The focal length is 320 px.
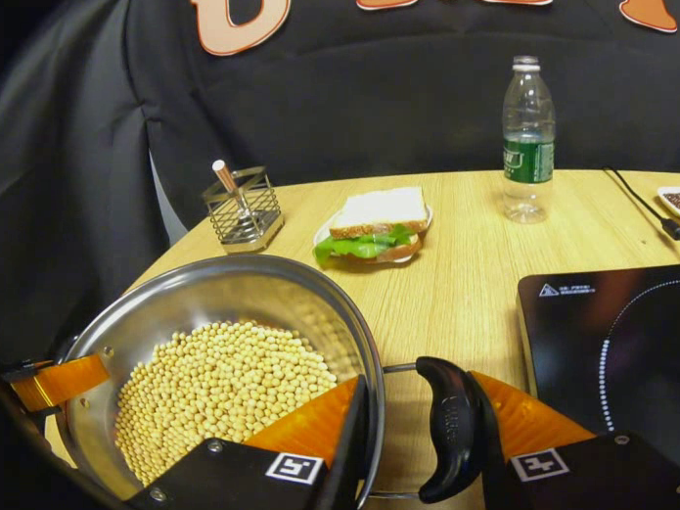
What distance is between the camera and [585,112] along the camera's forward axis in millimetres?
383

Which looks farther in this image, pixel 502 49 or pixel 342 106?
pixel 342 106

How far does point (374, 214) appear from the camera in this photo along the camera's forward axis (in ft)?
1.173

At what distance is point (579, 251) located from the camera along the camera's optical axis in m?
0.265

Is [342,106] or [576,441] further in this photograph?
[342,106]

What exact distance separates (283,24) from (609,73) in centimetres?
64.0

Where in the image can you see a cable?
(673, 229)

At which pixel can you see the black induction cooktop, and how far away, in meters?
(665, 351), 0.098 meters

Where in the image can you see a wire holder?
(243, 209)

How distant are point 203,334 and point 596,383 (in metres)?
0.293

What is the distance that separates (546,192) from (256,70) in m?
0.610

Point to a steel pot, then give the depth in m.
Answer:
(205, 302), 0.258 m

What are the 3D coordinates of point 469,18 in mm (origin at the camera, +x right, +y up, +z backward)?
(187, 462, -353)

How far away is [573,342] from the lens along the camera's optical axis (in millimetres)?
138

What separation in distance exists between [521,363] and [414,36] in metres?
0.571

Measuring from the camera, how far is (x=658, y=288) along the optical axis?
0.444 ft

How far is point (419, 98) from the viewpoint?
490mm

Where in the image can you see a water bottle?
(528, 141)

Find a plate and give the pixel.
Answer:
[322, 235]

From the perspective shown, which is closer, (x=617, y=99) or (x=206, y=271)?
(x=206, y=271)

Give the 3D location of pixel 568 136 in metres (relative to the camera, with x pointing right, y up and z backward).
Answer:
(0.414, 0.255, -0.429)

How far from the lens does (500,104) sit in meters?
0.445

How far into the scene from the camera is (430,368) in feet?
0.426
